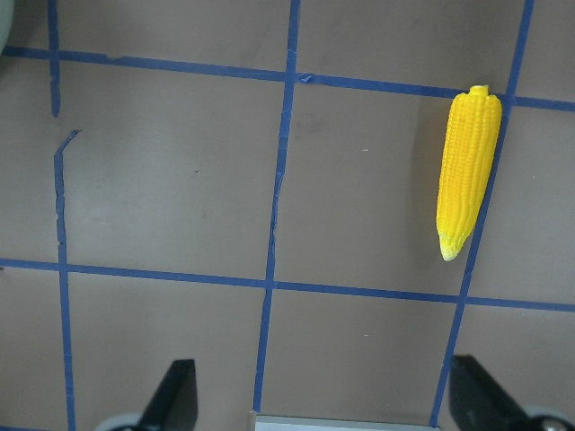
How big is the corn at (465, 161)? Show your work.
Physical size ≈ 18.6 cm
Edges: (447, 261), (480, 86)
Size in pixels = √((480 − 447)² + (261 − 86)²) = 178 px
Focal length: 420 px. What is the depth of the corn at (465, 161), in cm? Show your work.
Depth = focal length × physical size / size in pixels = 420 × 18.6 / 178 = 43.9 cm
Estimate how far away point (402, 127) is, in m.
0.449
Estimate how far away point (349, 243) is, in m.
0.485
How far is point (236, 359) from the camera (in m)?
0.525
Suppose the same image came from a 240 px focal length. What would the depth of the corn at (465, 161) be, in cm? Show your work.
Depth = focal length × physical size / size in pixels = 240 × 18.6 / 178 = 25.1 cm
